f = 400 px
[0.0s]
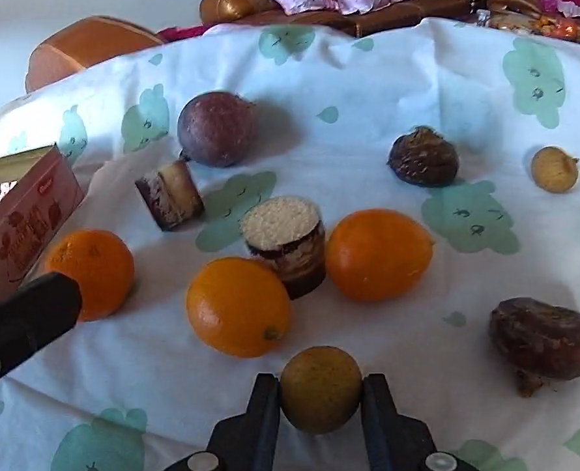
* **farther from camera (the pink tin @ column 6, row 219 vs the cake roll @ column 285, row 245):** The pink tin
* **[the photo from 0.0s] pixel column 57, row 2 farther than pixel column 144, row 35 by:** 61.3 cm
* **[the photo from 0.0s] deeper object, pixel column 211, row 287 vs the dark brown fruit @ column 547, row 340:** Pixel column 211, row 287
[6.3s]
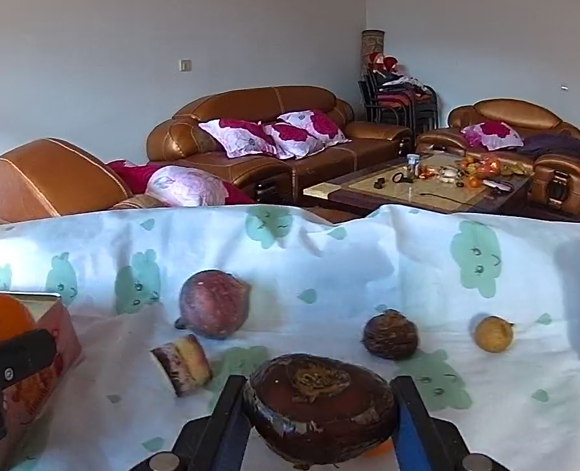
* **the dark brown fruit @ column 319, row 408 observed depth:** 9.2 cm
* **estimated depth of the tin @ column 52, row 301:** 26.6 cm
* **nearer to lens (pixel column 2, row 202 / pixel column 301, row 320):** Pixel column 301, row 320
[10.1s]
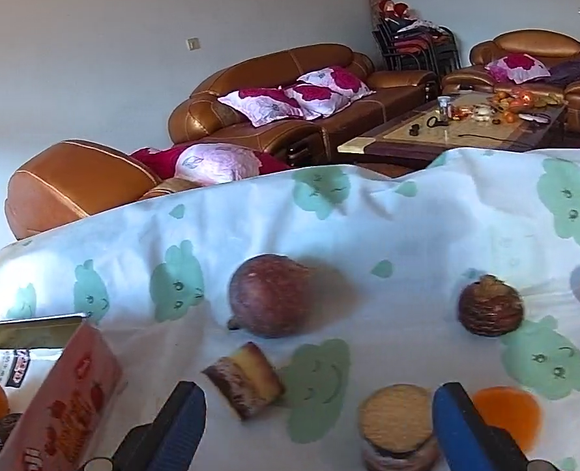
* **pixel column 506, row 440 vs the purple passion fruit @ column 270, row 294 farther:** The purple passion fruit @ column 270, row 294
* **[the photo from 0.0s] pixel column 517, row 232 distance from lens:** 16.8 cm
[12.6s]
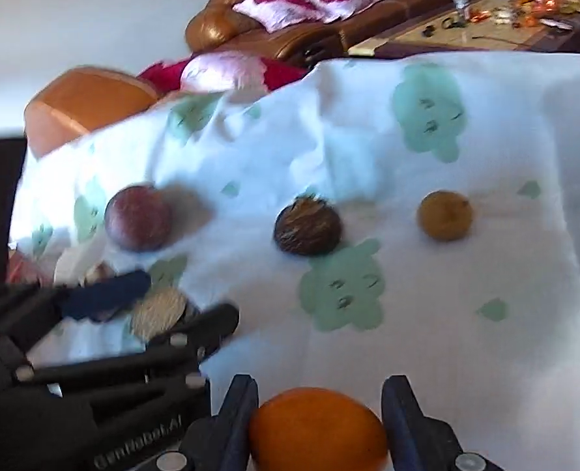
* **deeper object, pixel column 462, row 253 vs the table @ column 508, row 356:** Pixel column 462, row 253
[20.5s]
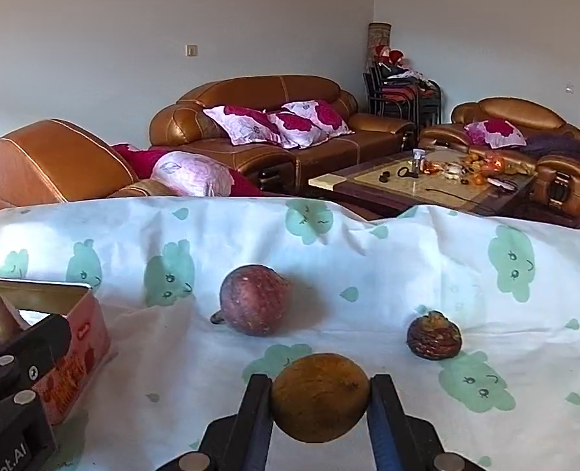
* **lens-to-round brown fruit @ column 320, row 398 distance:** 10.1 cm
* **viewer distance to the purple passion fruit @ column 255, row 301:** 26.1 cm
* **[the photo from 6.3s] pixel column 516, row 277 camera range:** 28.2 cm
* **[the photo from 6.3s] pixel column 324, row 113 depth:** 349.8 cm
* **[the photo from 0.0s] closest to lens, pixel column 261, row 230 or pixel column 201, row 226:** Pixel column 261, row 230
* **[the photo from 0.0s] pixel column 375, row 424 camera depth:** 8.9 cm
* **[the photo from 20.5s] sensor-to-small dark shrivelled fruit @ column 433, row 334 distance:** 24.7 cm
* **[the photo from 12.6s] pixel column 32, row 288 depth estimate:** 17.8 cm
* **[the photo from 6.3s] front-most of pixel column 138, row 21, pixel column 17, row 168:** Pixel column 17, row 168
